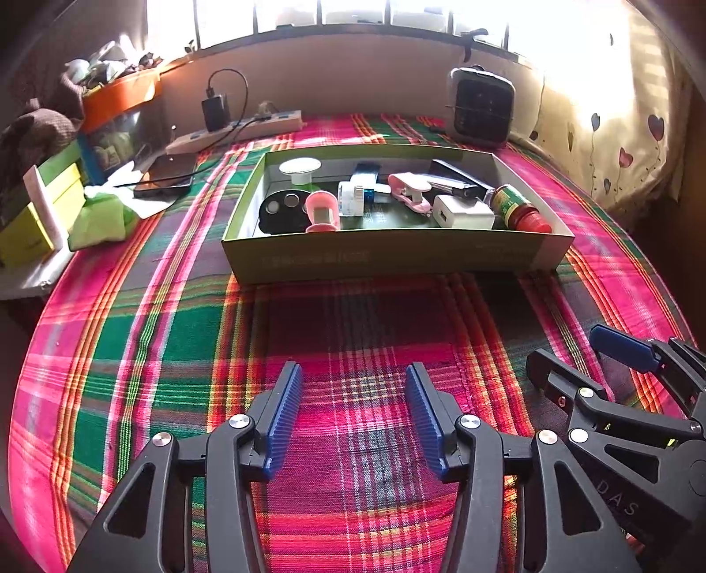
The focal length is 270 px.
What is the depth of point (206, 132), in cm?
38.0
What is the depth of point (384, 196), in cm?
22.9
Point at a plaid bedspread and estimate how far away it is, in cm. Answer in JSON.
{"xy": [148, 341], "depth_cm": 13.7}
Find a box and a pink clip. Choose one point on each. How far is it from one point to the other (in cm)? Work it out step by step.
Box: at (393, 241), depth ≈ 14.6 cm
Pink clip: at (322, 206), depth ≈ 14.4 cm
Offset across the image ≈ 4.4 cm
Depth offset = 14.6 − 14.4 = 0.2 cm
Straight-line distance = √(offset across the image² + depth offset²) = √(4.4² + 0.2²) = 4.4 cm
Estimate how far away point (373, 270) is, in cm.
16.2
